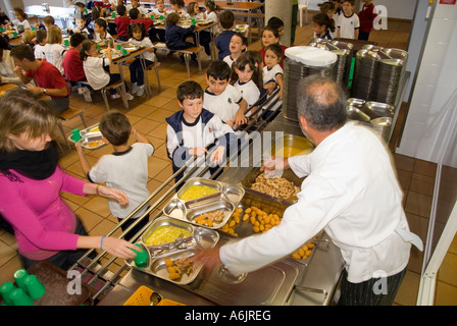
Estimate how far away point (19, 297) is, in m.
1.281
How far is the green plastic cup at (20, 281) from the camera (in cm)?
135.0
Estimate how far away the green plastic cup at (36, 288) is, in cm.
135.5
